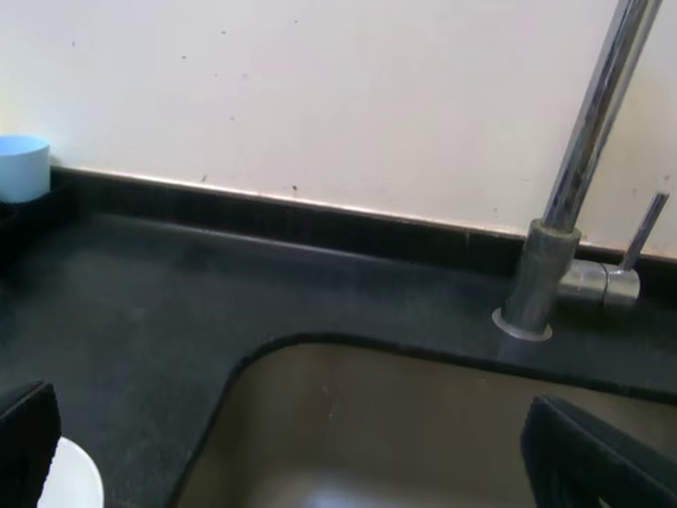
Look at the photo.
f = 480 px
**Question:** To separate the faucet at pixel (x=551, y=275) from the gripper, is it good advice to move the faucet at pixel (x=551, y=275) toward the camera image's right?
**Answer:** Yes

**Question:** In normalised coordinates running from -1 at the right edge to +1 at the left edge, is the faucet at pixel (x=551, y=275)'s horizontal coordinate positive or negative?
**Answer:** Negative

